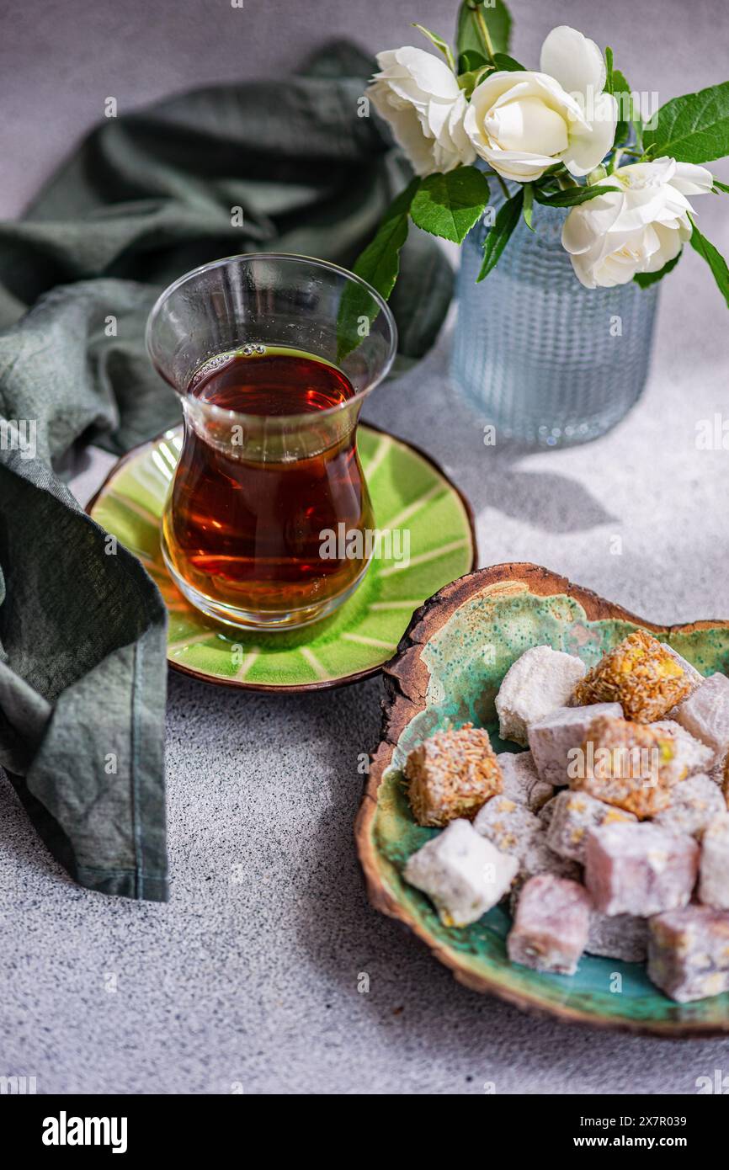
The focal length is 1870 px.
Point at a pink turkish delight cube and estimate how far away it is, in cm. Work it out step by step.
Location: (639, 869)
Edges: (585, 866), (696, 872)
Size in the image = √((696 - 585)² + (872 - 866)²) = 111 px
Real size ≈ 2.7 cm
Depth = focal length · real size / size in the image = 1870 · 2.7 / 111 = 45.5 cm
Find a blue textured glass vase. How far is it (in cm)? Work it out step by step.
Location: (546, 338)
Edges: (492, 182), (600, 434)
Size in the image = √((600 - 492)² + (434 - 182)²) = 274 px
Real size ≈ 8.9 cm
Depth = focal length · real size / size in the image = 1870 · 8.9 / 274 = 60.7 cm
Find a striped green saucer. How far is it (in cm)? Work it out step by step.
Location: (337, 632)
Edges: (102, 527), (474, 561)
Size in the image = √((474 - 102)² + (561 - 527)²) = 374 px
Real size ≈ 11.0 cm
Depth = focal length · real size / size in the image = 1870 · 11.0 / 374 = 55.0 cm
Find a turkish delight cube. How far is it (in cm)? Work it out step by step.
Location: (635, 678)
Edges: (577, 684), (689, 675)
Size in the image = √((689 - 577)² + (684 - 675)²) = 112 px
Real size ≈ 2.9 cm
Depth = focal length · real size / size in the image = 1870 · 2.9 / 112 = 48.4 cm
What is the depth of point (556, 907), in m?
0.451
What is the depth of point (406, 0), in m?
0.689
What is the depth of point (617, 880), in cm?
44.3
